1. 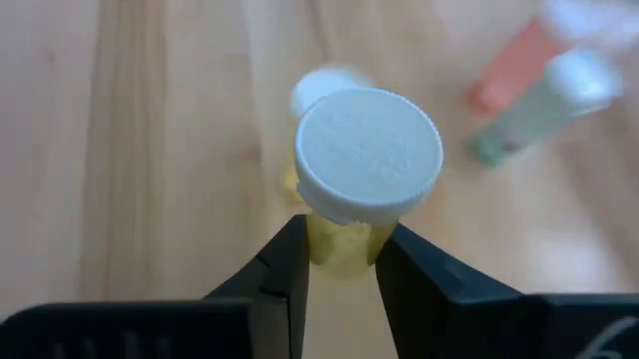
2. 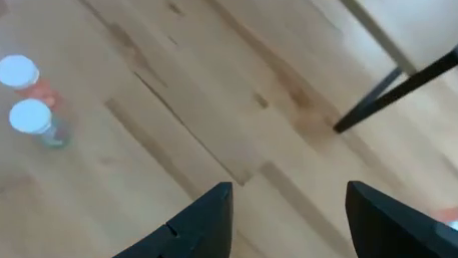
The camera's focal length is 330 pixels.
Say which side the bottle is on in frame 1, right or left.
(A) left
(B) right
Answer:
B
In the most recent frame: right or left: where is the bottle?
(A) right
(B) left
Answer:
B
